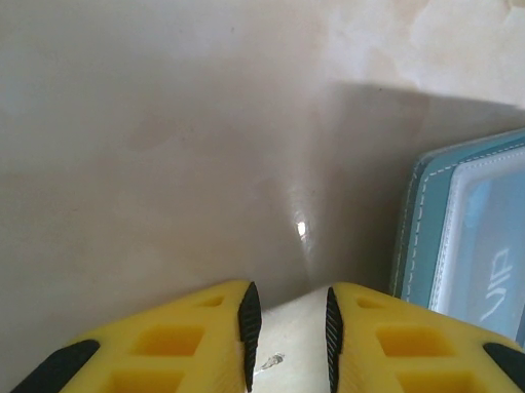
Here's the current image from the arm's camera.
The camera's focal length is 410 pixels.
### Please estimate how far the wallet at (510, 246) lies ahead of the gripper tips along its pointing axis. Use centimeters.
In the gripper's forward direction, the gap from the tips to the wallet at (510, 246) measures 1.5 cm.

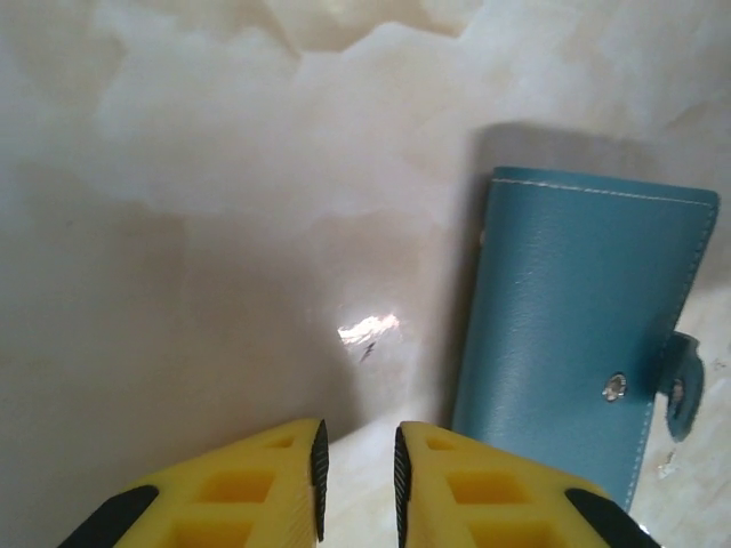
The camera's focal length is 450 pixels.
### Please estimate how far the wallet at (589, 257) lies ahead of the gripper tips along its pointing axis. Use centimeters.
In the gripper's forward direction, the gap from the tips to the wallet at (589, 257) measures 2.4 cm.

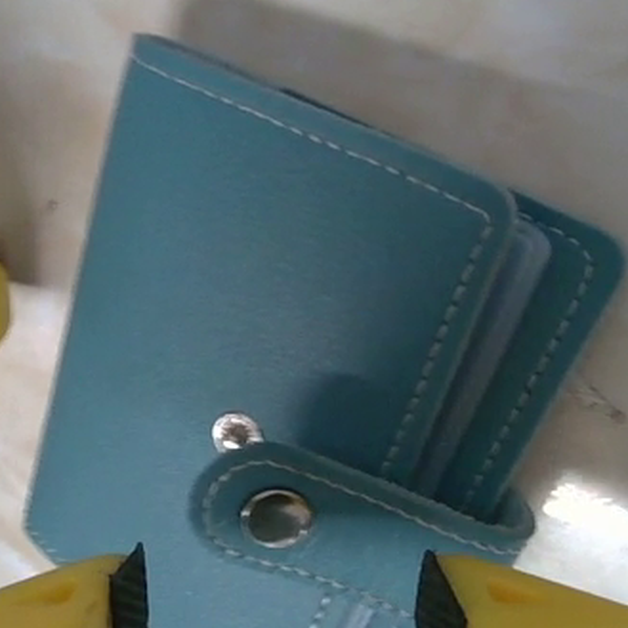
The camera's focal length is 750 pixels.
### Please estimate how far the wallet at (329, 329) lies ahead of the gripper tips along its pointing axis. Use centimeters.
In the gripper's forward direction, the gap from the tips to the wallet at (329, 329) measures 2.7 cm.

